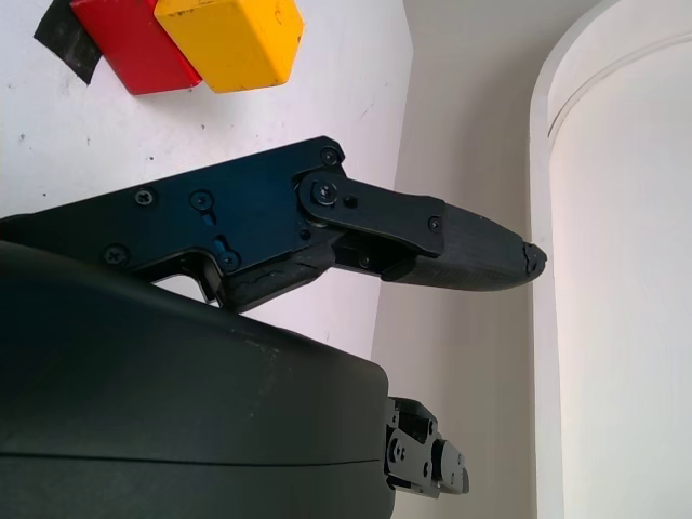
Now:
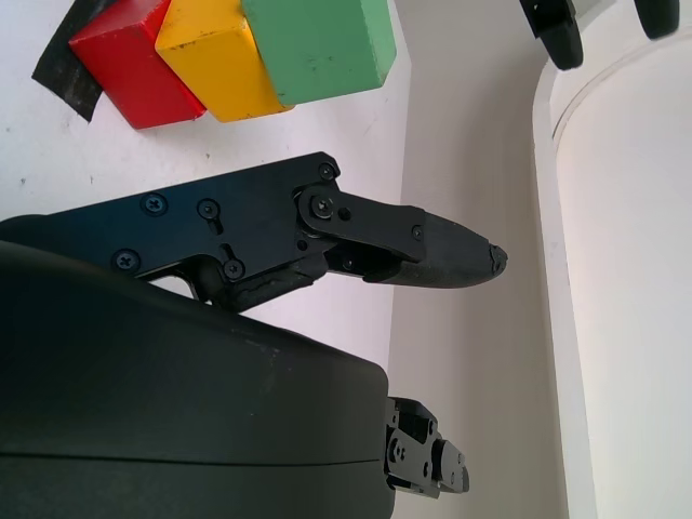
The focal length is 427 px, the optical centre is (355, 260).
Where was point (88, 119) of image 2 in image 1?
[87, 81]
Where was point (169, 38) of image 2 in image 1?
[168, 5]
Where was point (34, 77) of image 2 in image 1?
[35, 36]
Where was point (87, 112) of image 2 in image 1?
[86, 75]
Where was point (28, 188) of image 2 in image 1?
[27, 144]
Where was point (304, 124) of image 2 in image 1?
[301, 103]
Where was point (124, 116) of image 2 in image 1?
[122, 81]
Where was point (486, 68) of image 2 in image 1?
[488, 59]
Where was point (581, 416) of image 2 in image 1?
[554, 402]
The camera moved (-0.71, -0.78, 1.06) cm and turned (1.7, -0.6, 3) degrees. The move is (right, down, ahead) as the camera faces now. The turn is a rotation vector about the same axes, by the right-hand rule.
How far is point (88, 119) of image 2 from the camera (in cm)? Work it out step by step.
Same point in image 1: (87, 81)
Lens distortion: small
Without the rotation = (87, 81) rotated by (-1.7, 0.6, -3) degrees = (88, 111)
Parallax in y = 111 - 119 = -8 px, too small to triangulate
Depth ≈ 20.5 cm
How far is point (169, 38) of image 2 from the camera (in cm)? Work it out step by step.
Same point in image 1: (168, 5)
Lens distortion: small
Without the rotation = (168, 5) rotated by (-1.7, 0.6, -3) degrees = (164, 33)
Parallax in x = 164 - 169 = -5 px, too small to triangulate
Depth ≈ 18.2 cm
